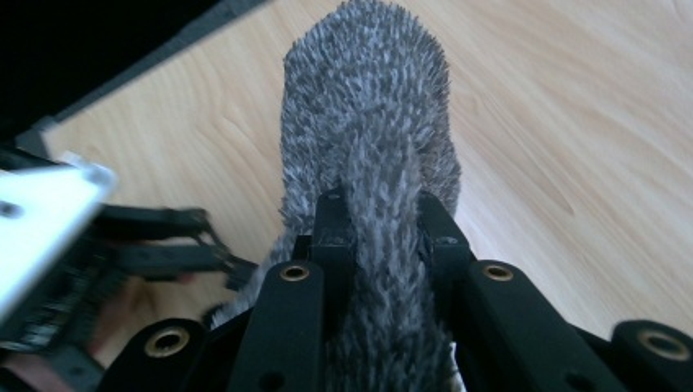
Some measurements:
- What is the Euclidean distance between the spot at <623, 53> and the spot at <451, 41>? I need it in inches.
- Roughly 4.7 in.
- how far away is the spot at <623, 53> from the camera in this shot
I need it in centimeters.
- Roughly 24.9 cm.
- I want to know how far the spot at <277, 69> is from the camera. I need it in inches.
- Roughly 12.0 in.
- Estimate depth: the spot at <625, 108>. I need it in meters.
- Roughly 0.235 m.
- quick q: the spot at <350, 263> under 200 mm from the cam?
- Yes.
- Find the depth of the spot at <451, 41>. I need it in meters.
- Roughly 0.280 m.
